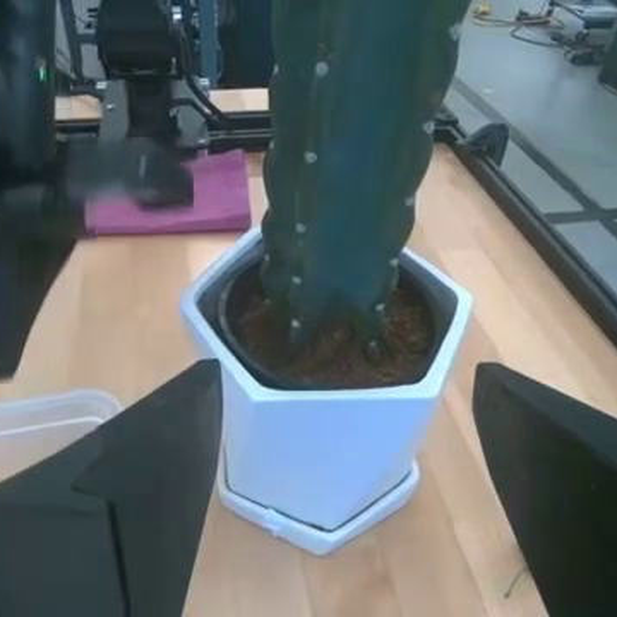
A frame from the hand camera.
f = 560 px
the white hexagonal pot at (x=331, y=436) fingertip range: 0.147m
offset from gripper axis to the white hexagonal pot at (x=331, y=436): 0.008m right / 0.086m down
